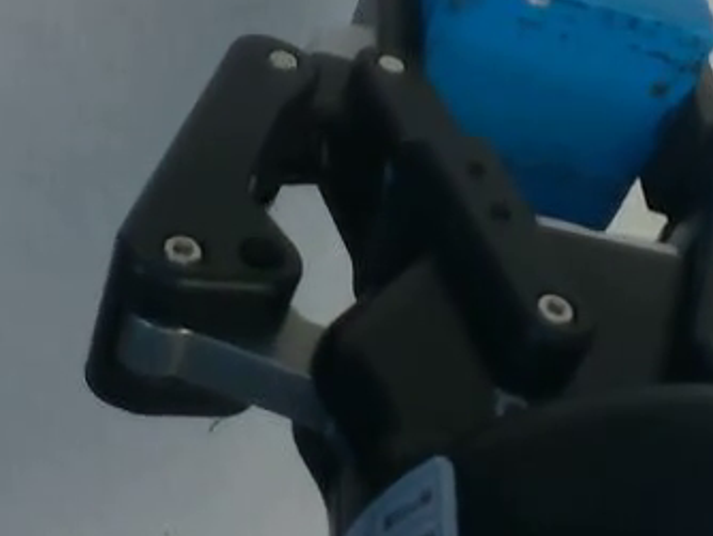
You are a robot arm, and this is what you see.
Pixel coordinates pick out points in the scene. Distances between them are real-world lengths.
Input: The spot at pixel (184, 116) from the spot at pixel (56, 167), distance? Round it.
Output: 5 cm
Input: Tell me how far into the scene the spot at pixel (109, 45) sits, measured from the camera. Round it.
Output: 40 cm
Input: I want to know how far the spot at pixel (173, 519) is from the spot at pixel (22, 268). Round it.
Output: 14 cm
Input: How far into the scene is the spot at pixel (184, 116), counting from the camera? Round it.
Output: 42 cm
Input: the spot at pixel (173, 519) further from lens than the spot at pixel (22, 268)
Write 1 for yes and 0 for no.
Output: 1
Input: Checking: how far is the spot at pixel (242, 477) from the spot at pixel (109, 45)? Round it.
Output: 20 cm
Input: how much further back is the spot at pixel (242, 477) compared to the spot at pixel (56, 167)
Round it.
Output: 9 cm
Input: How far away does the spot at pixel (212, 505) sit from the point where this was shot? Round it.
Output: 53 cm
